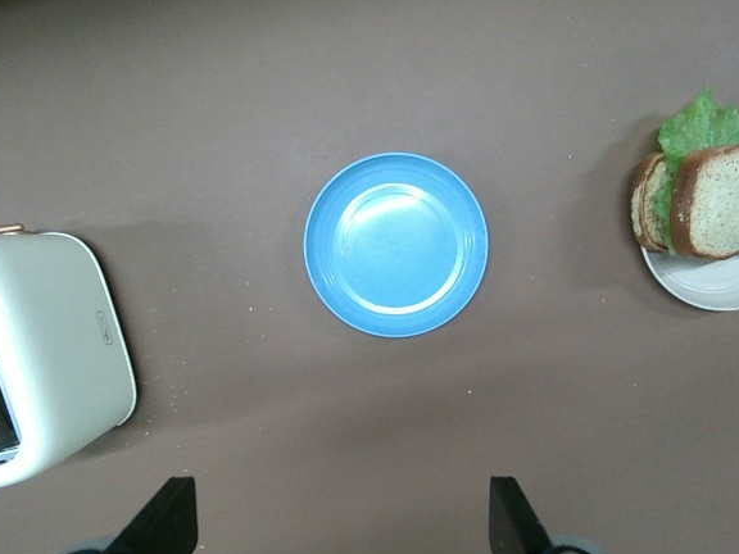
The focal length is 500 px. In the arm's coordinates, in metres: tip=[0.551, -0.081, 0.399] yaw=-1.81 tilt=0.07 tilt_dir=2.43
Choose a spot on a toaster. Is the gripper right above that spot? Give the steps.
Toaster: at (48, 382)
Spot straight below the gripper: (378, 301)
Error right in the image ≈ -0.287 m
Error up in the image ≈ -0.046 m
Image right, in the arm's axes = (cos(yaw), sin(yaw)) = (cos(-1.81), sin(-1.81)) = (-0.237, -0.972)
Image up, in the arm's axes = (-sin(yaw), cos(yaw)) = (0.972, -0.237)
Move = error right · image right + error up · image up = -0.287 · (-0.237, -0.972) + (-0.046) · (0.972, -0.237) = (0.023, 0.290) m
Target = tip + move = (0.551, -0.081) + (0.023, 0.290) = (0.574, 0.209) m
Distance to move = √(0.023² + 0.290²) = 0.291 m
Lined up (within 0.02 m)? 0.291 ≥ 0.02, so no
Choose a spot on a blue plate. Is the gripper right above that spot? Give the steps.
Blue plate: at (395, 236)
Spot straight below the gripper: (378, 301)
Error right in the image ≈ 0.019 m
Error up in the image ≈ 0.073 m
Image right, in the arm's axes = (cos(yaw), sin(yaw)) = (cos(-1.81), sin(-1.81)) = (-0.237, -0.972)
Image up, in the arm's axes = (-sin(yaw), cos(yaw)) = (0.972, -0.237)
Move = error right · image right + error up · image up = 0.019 · (-0.237, -0.972) + 0.073 · (0.972, -0.237) = (0.066, -0.036) m
Target = tip + move = (0.551, -0.081) + (0.066, -0.036) = (0.617, -0.117) m
Distance to move = √(0.066² + (-0.036)²) = 0.075 m
Lined up (within 0.02 m)? 0.075 ≥ 0.02, so no
